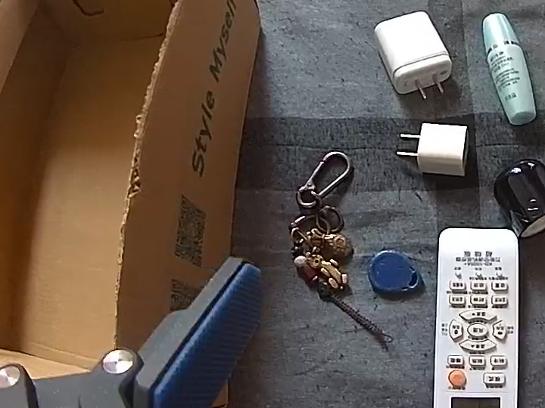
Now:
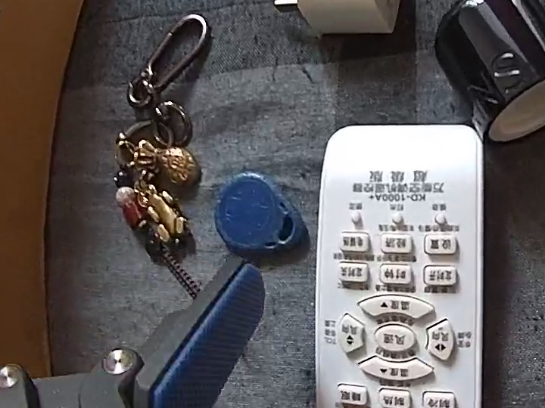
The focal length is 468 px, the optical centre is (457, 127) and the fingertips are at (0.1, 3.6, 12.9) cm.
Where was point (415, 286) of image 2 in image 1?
[487, 305]
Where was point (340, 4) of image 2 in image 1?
[441, 162]
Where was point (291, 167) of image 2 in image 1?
[412, 247]
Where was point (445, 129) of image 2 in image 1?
[500, 231]
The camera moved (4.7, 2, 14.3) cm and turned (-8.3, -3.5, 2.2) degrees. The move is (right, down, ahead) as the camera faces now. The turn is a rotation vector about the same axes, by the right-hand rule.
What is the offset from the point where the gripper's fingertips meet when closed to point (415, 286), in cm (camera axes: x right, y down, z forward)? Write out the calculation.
Same point in image 1: (487, 305)
Lens distortion: small
With the camera's turn undone = (487, 305) rotated by (8.3, 3.5, -2.2) degrees = (519, 230)
Parallax in x = 519 - 415 = 104 px
Pixels from centre = 519 - 457 = 62 px
Depth = (focal length * move right - pixels from centre * move ahead) / parallax = (468 * 4.7 - 62 * 14.3) / 104 = (2199.6 - 886.6) / 104 = 1313 / 104 = 12.6 cm
Right of the camera: about -1.2 cm
Down from the camera: about 4.5 cm
Offset = (right, down, depth) - fingertips = (-1.2, 4.5, 12.6) - (0.1, 3.6, 12.9) = (-1.3, 0.9, -0.3) cm
If I closed now, would that point be between the fingertips? yes
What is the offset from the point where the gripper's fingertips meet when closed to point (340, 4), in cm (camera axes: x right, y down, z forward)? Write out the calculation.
Same point in image 1: (441, 162)
Lens distortion: small
With the camera's turn undone = (441, 162) rotated by (8.3, 3.5, -2.2) degrees = (470, 94)
Parallax in x = 470 - 340 = 130 px
Pixels from centre = 470 - 457 = 13 px
Depth = (focal length * move right - pixels from centre * move ahead) / parallax = (468 * 4.7 - 13 * 14.3) / 130 = (2199.6 - 185.9) / 130 = 2013.7 / 130 = 15.5 cm
Right of the camera: about -4.1 cm
Down from the camera: about -4.3 cm
Offset = (right, down, depth) - fingertips = (-4.1, -4.3, 15.5) - (0.1, 3.6, 12.9) = (-4.2, -7.9, 2.6) cm
If I closed now, would that point be between the fingertips? no
